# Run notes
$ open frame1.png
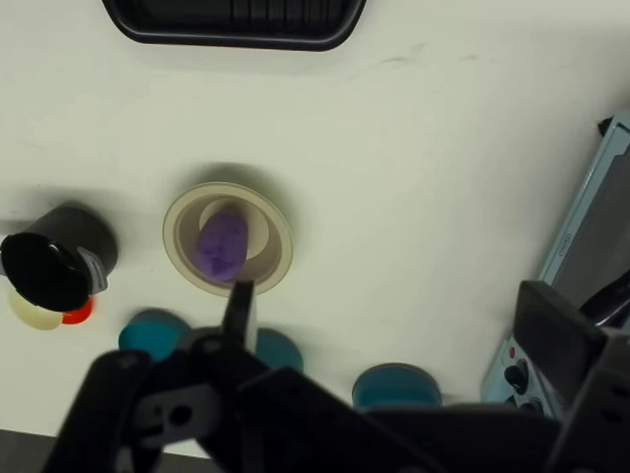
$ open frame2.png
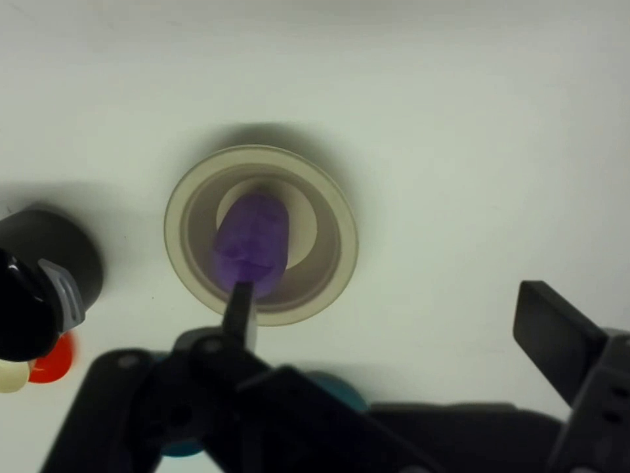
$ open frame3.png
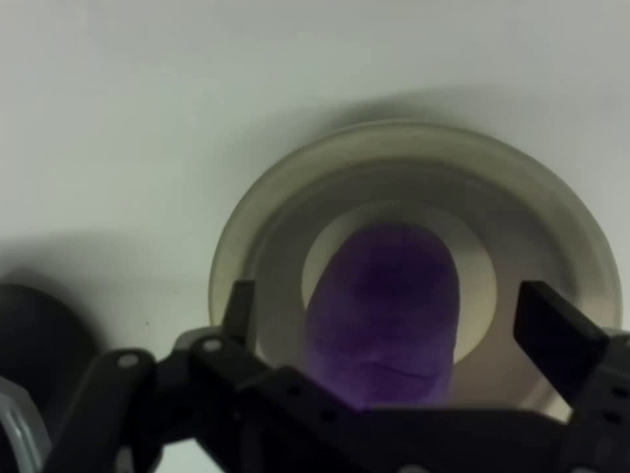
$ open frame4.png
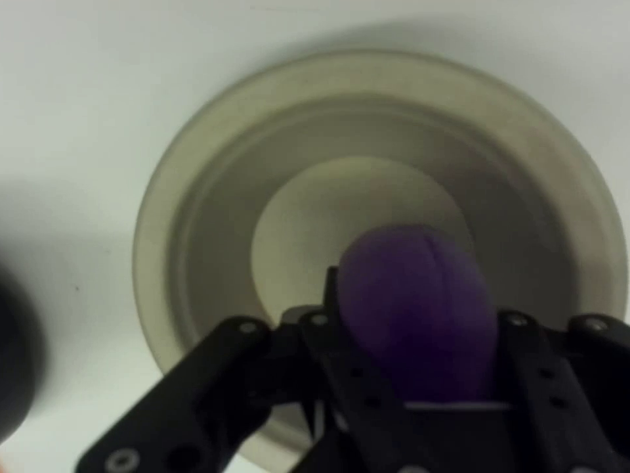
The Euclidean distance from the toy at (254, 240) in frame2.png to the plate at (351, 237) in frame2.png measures 8.1 cm.
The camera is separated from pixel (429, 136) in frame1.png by 50.8 cm.
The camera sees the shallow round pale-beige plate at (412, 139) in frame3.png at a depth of 17.2 cm.
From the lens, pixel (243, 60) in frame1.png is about 48.1 cm away.
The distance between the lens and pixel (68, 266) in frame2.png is 37.7 cm.
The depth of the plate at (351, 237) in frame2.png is 37.6 cm.
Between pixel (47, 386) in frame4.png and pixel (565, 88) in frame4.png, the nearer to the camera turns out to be pixel (565, 88) in frame4.png.
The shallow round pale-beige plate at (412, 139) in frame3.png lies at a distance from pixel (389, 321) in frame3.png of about 6.5 cm.
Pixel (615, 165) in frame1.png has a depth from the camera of 45.5 cm.
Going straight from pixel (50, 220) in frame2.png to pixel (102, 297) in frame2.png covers 9.2 cm.
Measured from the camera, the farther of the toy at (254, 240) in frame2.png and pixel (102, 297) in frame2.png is pixel (102, 297) in frame2.png.
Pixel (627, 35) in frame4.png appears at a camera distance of 14.9 cm.
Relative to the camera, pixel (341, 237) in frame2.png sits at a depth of 37.7 cm.
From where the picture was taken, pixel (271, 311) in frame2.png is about 41.5 cm away.
